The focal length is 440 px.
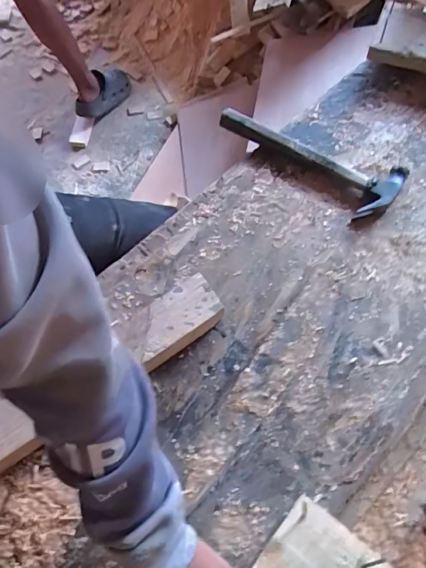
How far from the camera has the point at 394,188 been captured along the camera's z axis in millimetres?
611

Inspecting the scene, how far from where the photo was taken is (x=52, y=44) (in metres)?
1.324

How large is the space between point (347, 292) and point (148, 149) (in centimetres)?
120.0

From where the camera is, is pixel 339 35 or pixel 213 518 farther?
pixel 339 35

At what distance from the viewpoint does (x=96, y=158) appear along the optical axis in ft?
5.209

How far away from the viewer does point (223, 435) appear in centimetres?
49.2

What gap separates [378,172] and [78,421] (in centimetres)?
53.9

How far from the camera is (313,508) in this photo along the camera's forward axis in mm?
436

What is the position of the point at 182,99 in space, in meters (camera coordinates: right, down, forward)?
(-0.121, -0.742, 1.762)

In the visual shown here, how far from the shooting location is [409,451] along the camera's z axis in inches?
20.04

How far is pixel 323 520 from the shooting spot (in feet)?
1.412

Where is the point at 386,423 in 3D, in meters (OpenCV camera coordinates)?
(0.194, 0.155, 0.490)

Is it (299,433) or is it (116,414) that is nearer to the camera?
(116,414)

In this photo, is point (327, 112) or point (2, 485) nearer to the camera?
point (2, 485)

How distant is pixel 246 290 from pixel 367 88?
42.6cm

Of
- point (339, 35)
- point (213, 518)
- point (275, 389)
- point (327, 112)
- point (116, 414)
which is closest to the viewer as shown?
point (116, 414)

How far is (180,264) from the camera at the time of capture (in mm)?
583

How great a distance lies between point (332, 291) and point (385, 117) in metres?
0.327

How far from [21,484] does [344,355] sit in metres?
0.389

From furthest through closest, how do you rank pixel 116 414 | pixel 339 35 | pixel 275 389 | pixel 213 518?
pixel 339 35
pixel 275 389
pixel 213 518
pixel 116 414

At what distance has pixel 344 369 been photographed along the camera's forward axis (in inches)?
20.32

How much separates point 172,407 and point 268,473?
0.417ft

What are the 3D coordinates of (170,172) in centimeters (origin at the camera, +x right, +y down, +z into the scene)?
(-15.5, -40.8, 160.3)
